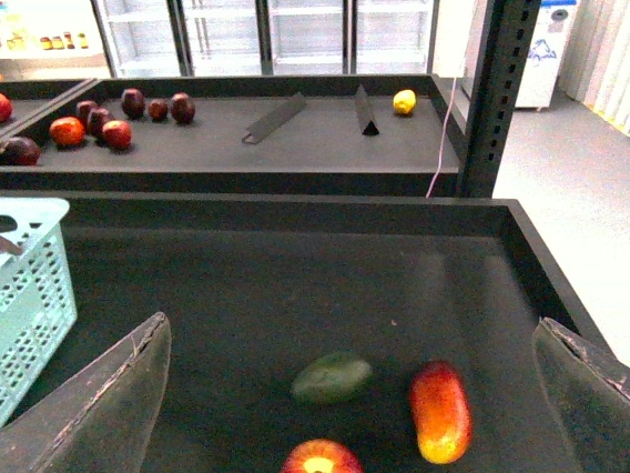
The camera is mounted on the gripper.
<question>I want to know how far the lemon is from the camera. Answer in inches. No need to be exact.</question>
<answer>52</answer>
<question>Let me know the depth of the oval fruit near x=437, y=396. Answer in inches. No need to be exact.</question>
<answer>19</answer>
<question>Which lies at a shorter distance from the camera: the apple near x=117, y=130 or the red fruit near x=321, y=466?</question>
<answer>red fruit</answer>
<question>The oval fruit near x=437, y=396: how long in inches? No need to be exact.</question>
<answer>4</answer>
